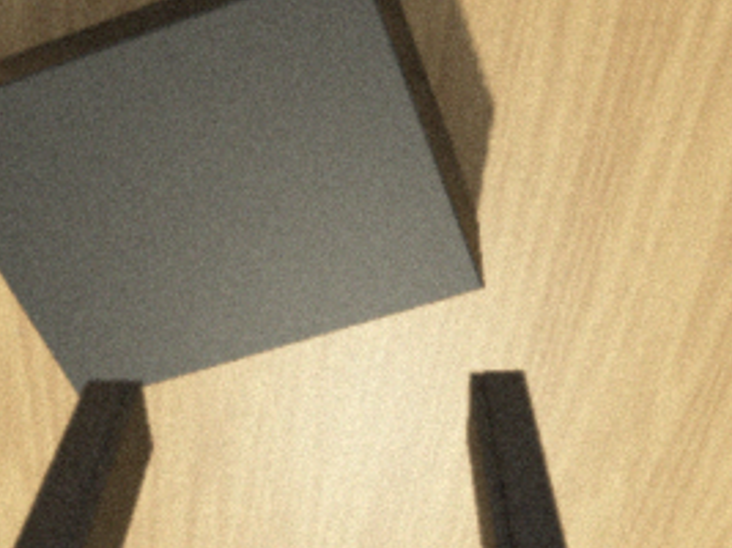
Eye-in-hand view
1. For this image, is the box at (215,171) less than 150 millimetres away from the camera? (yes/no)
No.
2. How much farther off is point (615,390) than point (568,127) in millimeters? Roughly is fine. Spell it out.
Forty-seven millimetres.
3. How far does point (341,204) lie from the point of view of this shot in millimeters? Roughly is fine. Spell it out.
Two hundred thirty-seven millimetres.
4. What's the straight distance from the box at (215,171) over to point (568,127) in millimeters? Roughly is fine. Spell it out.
One hundred five millimetres.
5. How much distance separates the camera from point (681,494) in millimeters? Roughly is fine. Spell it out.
Three hundred thirty-six millimetres.
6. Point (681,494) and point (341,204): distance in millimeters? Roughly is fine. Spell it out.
One hundred eighty-five millimetres.
